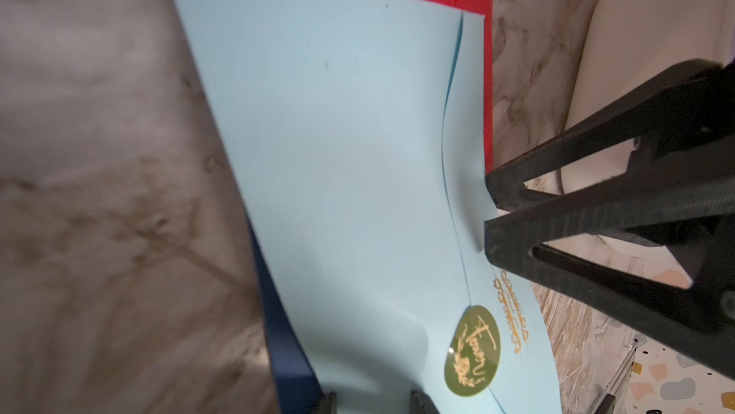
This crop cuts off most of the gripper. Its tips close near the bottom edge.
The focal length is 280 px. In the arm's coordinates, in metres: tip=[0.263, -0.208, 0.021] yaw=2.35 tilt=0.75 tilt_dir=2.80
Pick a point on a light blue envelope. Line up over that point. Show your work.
Light blue envelope: pixel (332, 66)
Spot straight below the gripper: (371, 403)
Gap right in the image: about -0.013 m
Gap up in the image: about 0.095 m
Image right, in the arm's axes = (cos(yaw), sin(yaw)) = (cos(2.35), sin(2.35)) = (-0.703, 0.711)
Image up, in the arm's axes = (-sin(yaw), cos(yaw)) = (-0.711, -0.703)
Move = gap right * image right + gap up * image up = -0.013 * (-0.703, 0.711) + 0.095 * (-0.711, -0.703) = (-0.058, -0.076) m
Goal = tip + move = (0.263, -0.208) + (-0.058, -0.076) = (0.205, -0.284) m
Length of the move = sqrt((-0.058)^2 + (-0.076)^2) = 0.096 m
Already lined up (within 0.02 m)? 0.096 >= 0.02, so no
